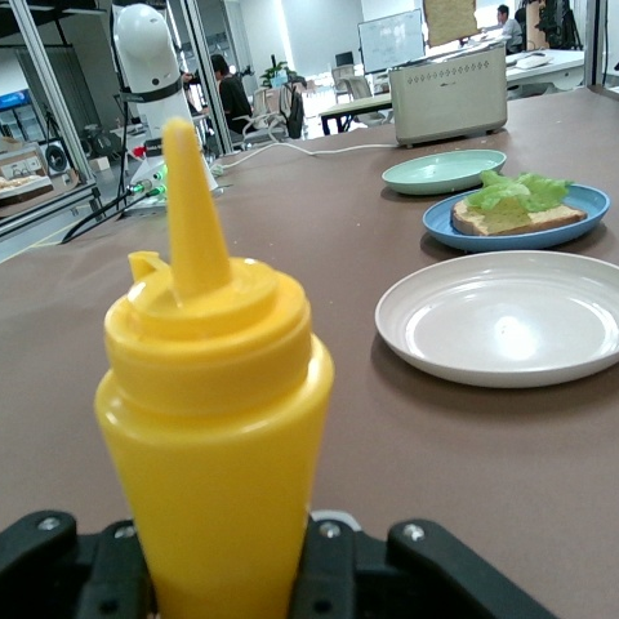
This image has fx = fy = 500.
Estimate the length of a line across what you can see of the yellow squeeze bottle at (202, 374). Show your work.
Physical size: about 3.9 cm
Edges: (109, 358), (328, 397)
Apparent size = sqrt((328 - 109)^2 + (397 - 358)^2) = 222 px
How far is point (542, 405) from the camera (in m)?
0.310
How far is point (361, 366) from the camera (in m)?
0.393
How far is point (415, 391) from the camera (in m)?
0.350
